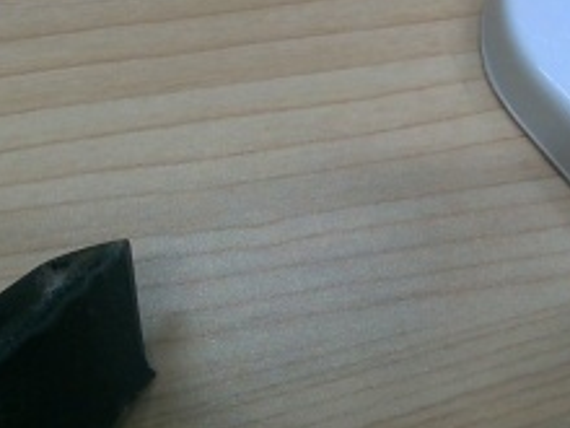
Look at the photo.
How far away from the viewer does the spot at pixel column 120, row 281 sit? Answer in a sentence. The camera sees the spot at pixel column 120, row 281 at a depth of 8.4 cm.
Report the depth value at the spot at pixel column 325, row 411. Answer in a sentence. In camera coordinates, the spot at pixel column 325, row 411 has a depth of 9.4 cm.
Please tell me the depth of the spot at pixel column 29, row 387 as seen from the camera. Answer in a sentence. As far as I can tell, the spot at pixel column 29, row 387 is 6.8 cm from the camera.
